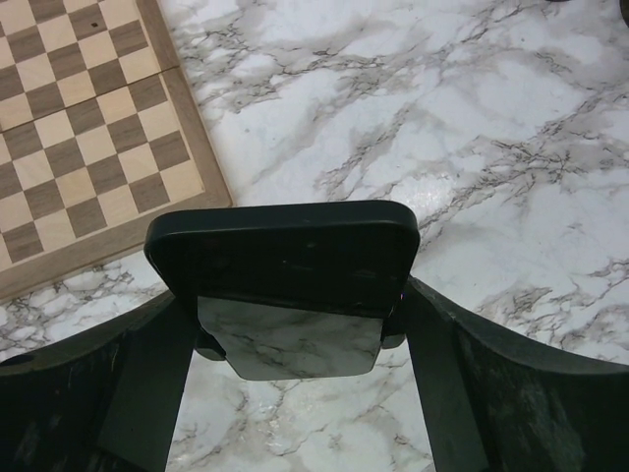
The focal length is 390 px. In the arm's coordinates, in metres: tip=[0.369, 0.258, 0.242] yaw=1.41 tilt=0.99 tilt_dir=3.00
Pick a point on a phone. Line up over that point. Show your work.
Phone: at (285, 256)
Spot straight below the gripper: (301, 289)
Offset right in the picture ≈ -0.001 m
Offset up in the picture ≈ 0.009 m
Picture right, in the arm's axes = (cos(yaw), sin(yaw)) = (cos(1.41), sin(1.41)) = (0.160, 0.987)
Picture up, in the arm's axes = (-sin(yaw), cos(yaw)) = (-0.987, 0.160)
Move = offset right * picture right + offset up * picture up = -0.001 * (0.160, 0.987) + 0.009 * (-0.987, 0.160) = (-0.009, 0.000) m
Goal = tip + move = (0.369, 0.258) + (-0.009, 0.000) = (0.360, 0.258) m
Length of the move = sqrt((-0.009)^2 + 0.000^2) = 0.009 m
Lined up already (within 0.02 m)? 0.009 < 0.02, so yes
